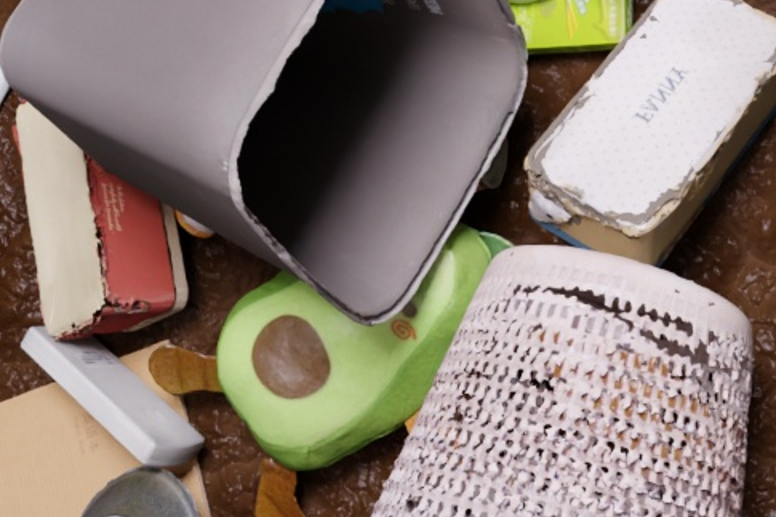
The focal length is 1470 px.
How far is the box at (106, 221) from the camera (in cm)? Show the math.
Opposite edges: (31, 105), (65, 340)
Real size ≈ 15.9 cm
Size in pixels = √((65 − 31)² + (340 − 105)²) = 237 px
Depth = focal length × real size ÷ size in pixels = 1470 × 15.9 ÷ 237 = 98.6 cm
